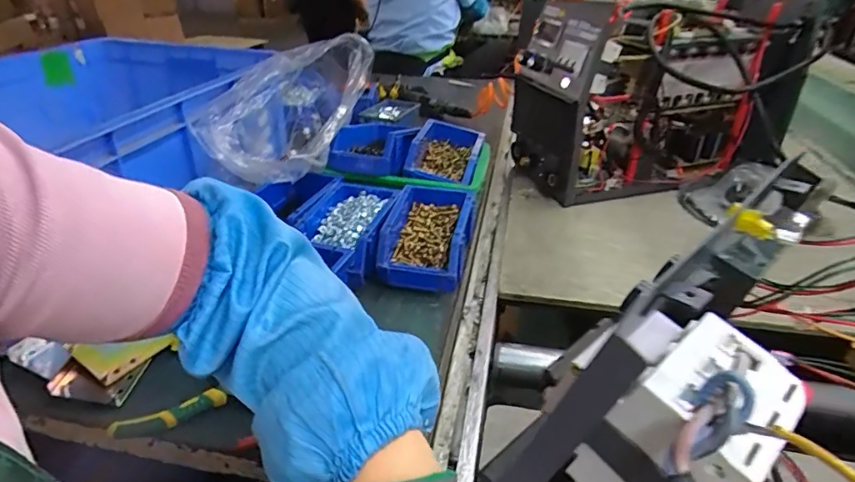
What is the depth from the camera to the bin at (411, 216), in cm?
64.6
